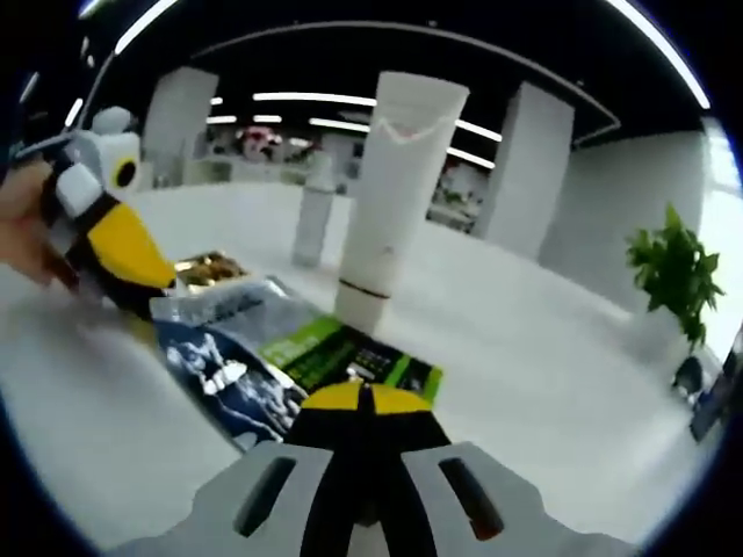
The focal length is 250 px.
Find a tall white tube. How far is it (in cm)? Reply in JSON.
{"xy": [419, 109], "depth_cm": 12.4}
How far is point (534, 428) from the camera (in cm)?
12.0
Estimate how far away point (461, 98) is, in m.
0.118
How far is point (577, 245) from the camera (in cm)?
223.7
